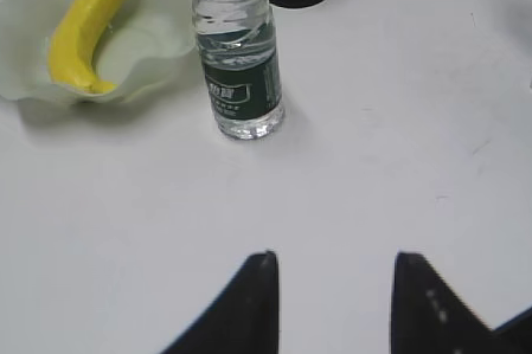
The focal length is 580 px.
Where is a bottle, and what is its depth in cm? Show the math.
Location: (232, 17)
Opposite edges: (197, 35), (273, 22)
Apparent size = √((273 - 197)² + (35 - 22)²) = 77 px
Physical size ≈ 5.4 cm
Depth = focal length × physical size / apparent size = 580 × 5.4 / 77 = 40.7 cm
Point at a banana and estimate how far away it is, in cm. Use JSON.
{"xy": [77, 34], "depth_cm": 52.4}
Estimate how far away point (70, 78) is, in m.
0.49
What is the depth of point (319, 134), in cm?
48.3
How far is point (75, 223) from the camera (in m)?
0.43
